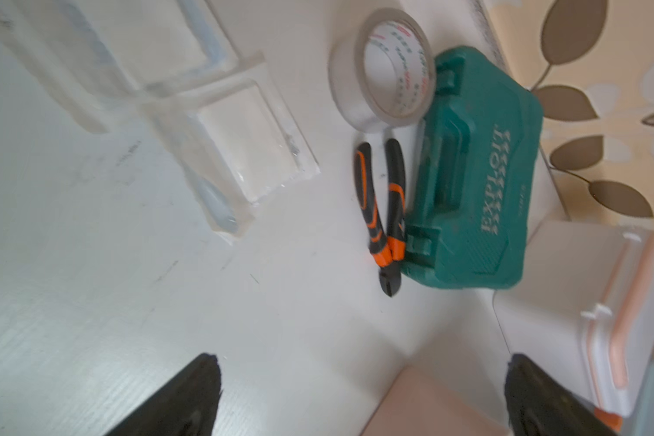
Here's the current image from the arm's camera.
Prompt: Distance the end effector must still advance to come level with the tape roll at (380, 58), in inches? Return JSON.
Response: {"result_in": 10.8}

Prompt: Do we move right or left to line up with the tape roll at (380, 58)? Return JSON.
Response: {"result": "right"}

